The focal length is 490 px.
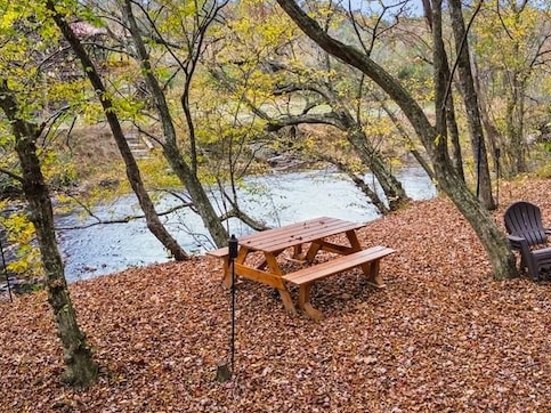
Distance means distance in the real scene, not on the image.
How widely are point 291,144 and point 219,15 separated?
3696 millimetres

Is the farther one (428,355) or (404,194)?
(404,194)

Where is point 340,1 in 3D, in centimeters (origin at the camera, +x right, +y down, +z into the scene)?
(112, -352, 834)

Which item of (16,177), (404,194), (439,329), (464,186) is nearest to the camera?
(16,177)

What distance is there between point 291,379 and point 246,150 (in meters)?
7.12

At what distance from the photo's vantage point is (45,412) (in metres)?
3.39

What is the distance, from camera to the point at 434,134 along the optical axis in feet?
14.7

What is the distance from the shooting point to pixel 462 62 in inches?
264

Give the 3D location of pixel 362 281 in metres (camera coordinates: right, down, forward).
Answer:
(0.87, 0.75, 4.95)

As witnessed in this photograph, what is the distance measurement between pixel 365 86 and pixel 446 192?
587cm

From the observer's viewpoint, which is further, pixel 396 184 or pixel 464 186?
pixel 396 184

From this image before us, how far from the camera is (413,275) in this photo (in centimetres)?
499

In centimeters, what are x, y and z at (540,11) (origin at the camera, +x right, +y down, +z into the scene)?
(507, -373, 933)

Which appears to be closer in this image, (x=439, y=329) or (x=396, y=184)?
(x=439, y=329)

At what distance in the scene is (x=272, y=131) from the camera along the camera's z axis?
9930mm

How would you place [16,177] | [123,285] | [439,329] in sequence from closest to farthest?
1. [16,177]
2. [439,329]
3. [123,285]

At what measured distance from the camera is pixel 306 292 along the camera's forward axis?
4237 mm

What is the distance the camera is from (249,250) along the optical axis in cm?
470

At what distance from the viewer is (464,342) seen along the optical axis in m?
3.59

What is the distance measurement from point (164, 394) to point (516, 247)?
3.30 metres

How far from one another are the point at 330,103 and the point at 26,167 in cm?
747

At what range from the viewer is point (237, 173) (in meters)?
10.2

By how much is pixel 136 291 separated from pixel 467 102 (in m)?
5.16
